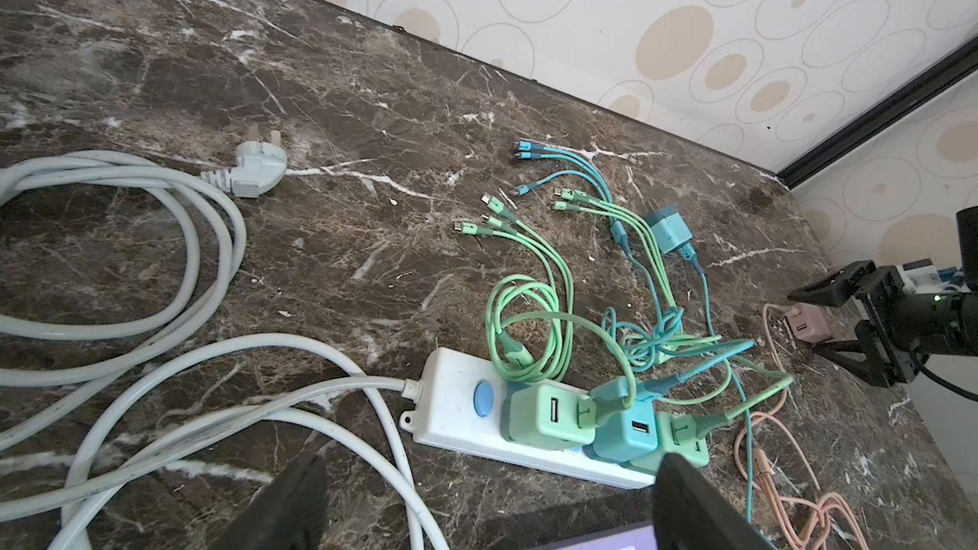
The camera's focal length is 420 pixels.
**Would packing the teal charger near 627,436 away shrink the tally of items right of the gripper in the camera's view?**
yes

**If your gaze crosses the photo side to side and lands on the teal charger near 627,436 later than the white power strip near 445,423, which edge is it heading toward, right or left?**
right

